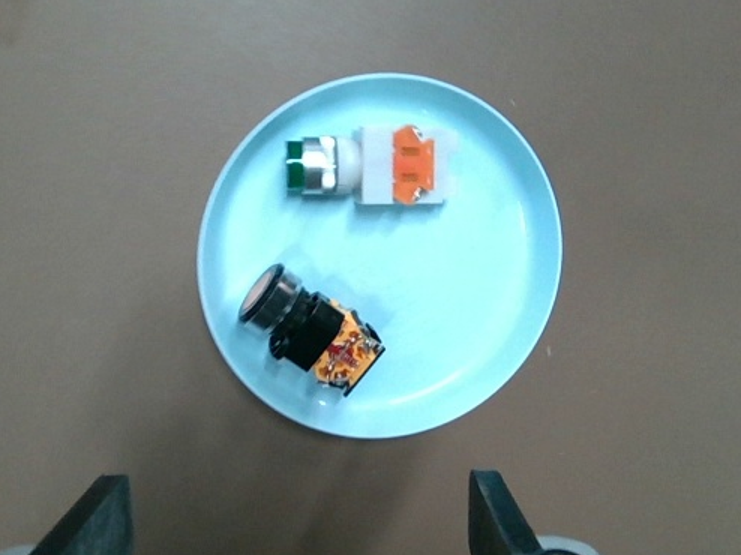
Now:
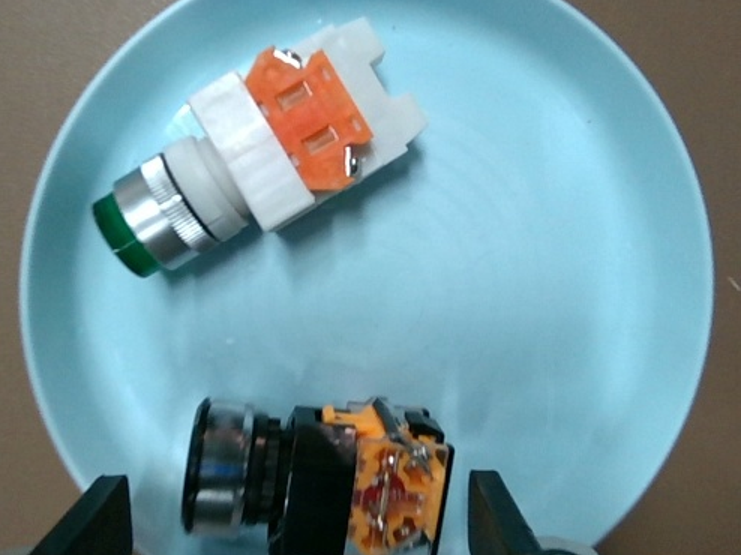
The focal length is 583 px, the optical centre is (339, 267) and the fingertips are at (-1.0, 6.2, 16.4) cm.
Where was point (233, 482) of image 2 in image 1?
[280, 310]
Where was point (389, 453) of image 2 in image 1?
[355, 335]
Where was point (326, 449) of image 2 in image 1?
[328, 318]
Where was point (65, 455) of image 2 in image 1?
[200, 254]
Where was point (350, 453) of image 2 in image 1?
[337, 326]
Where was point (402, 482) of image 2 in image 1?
[353, 351]
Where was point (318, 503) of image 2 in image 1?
[311, 340]
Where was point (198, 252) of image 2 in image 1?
[321, 192]
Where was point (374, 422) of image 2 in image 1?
[351, 318]
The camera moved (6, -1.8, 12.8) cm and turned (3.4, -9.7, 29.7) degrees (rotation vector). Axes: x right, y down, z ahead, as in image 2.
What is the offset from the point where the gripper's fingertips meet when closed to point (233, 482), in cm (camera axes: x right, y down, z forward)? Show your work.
Match in image 1: (280, 310)
Lens distortion: small
Corrected for the turn = (280, 310) rotated by (-3.4, 9.7, -29.7) degrees = (413, 342)
Shift in x = 413 - 233 = 180 px
Pixels from centre = 413 - 339 = 74 px
Depth = (focal length · move right - pixels from centre · move ahead) / shift = (583 · 6 - 74 · 12.8) / 180 = (3498 - 947.2) / 180 = 2550.8 / 180 = 14.2 cm
Right of the camera = (x - centre x) · depth / focal length = (233 - 339) · 14.2 / 583 = -2.6 cm
Down from the camera = (y - centre y) · depth / focal length = (482 - 267) · 14.2 / 583 = 5.2 cm
From the fingertips = (right, down, depth) - fingertips = (-2.6, 5.2, 14.2) - (-1.0, 6.2, 16.4) = (-1.6, -1.0, -2.2) cm
Would closing now pinch that exact spot? maybe
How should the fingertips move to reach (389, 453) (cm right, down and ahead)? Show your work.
Match in image 1: (355, 335)
Lens distortion: small
Corrected for the turn = (355, 335) rotated by (-3.4, 9.7, -29.7) degrees = (493, 328)
Shift in y = 328 - 453 = -125 px
Pixels from centre = 328 - 267 = 61 px
Depth = (focal length · move down - pixels from centre · move ahead) / shift = (583 · (-1.8) - 61 · 12.8) / (-125) = (-1049.4 - 780.8) / (-125) = -1830.2 / (-125) = 14.6 cm
Right of the camera = (x - centre x) · depth / focal length = (389 - 339) · 14.6 / 583 = 1.3 cm
Down from the camera = (y - centre y) · depth / focal length = (453 - 267) · 14.6 / 583 = 4.7 cm
From the fingertips = (right, down, depth) - fingertips = (1.3, 4.7, 14.6) - (-1.0, 6.2, 16.4) = (2.3, -1.5, -1.8) cm
Would closing now pinch that exact spot? maybe
